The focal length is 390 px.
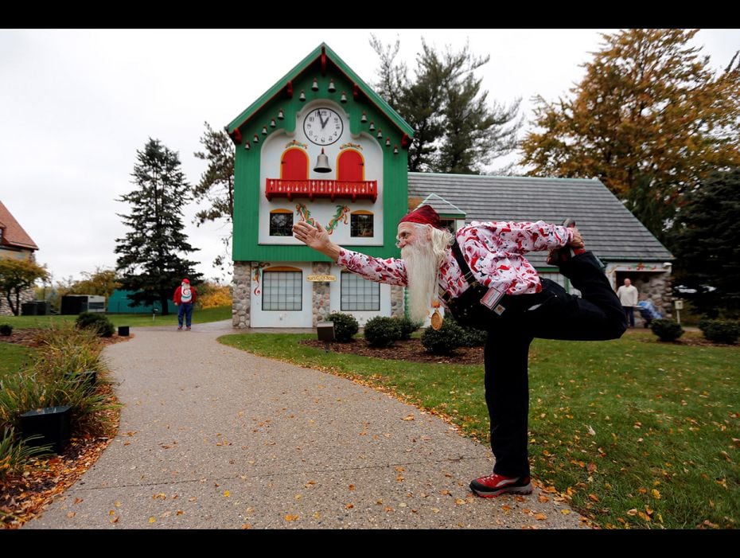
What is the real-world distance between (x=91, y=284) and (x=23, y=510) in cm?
2690

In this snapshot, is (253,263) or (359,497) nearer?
(359,497)

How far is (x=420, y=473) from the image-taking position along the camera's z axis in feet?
10.3

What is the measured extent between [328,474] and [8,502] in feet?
7.30

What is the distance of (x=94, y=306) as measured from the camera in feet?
74.4

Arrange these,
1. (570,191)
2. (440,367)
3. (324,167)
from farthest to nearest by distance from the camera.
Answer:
(570,191), (324,167), (440,367)

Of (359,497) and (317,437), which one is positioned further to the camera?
(317,437)

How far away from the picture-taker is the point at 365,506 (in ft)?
8.70

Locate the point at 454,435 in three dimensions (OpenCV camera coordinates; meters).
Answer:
(0.88, 1.62, 4.02)

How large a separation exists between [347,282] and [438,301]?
535 inches

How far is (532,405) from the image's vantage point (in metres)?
5.10

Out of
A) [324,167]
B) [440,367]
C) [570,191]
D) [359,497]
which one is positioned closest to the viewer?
[359,497]

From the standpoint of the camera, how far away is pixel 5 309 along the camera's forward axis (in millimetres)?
22375

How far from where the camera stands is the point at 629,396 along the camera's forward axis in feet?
18.0

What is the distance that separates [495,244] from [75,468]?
3938 mm

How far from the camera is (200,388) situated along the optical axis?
6.14m

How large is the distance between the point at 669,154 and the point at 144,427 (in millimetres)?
28409

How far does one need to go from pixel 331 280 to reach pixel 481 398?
11.0 m

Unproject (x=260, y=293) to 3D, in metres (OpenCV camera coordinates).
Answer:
(-4.45, 0.58, 15.78)

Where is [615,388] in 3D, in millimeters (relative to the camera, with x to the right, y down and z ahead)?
(3785, 1681, 5984)

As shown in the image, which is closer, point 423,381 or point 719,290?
point 423,381

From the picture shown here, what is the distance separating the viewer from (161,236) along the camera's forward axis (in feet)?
79.7

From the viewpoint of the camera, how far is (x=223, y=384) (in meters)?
6.39
